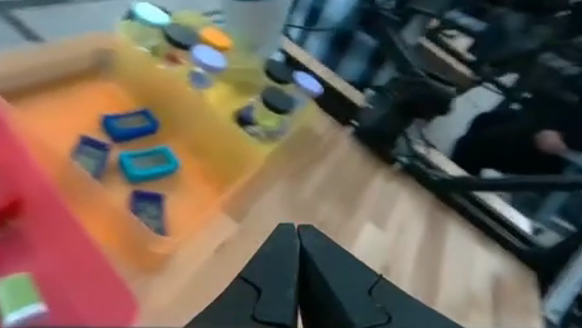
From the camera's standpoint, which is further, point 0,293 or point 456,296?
point 456,296

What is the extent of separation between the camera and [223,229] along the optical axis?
1.482 feet

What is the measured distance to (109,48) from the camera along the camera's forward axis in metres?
0.498

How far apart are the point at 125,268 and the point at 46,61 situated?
0.827ft

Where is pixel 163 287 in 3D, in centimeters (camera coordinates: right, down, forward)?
(-11.7, 11.4, 36.4)

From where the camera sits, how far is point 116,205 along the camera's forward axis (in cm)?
32.8

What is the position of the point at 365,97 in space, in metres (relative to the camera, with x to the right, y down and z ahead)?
(0.156, -0.141, 0.902)

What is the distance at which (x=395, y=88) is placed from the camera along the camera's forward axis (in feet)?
2.425

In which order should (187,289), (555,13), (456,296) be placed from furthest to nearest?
(456,296), (555,13), (187,289)

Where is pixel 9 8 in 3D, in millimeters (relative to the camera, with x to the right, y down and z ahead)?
(-1341, -744, 1860)

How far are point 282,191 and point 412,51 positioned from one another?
38.0 cm

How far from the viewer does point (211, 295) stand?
38.5cm

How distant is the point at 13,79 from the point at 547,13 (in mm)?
624

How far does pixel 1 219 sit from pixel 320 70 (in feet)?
2.348

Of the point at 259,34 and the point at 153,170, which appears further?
the point at 259,34

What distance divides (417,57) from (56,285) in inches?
25.52

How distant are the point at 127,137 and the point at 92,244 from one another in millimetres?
188

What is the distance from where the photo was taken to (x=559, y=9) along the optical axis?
536mm

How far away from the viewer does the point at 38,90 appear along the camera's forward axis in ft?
1.444

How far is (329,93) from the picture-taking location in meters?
0.828

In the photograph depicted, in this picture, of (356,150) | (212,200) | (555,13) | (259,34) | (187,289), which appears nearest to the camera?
(187,289)

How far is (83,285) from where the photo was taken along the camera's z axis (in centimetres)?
31.0
